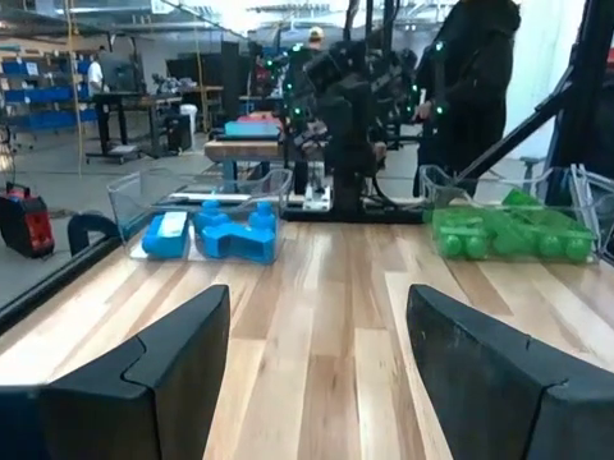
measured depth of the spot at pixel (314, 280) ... 54 cm
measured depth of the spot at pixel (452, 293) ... 51 cm
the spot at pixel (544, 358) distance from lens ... 7 cm
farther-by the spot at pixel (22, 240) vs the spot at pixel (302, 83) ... 212 cm
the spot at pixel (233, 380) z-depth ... 36 cm
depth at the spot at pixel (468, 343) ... 8 cm
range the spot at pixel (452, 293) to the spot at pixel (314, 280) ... 17 cm
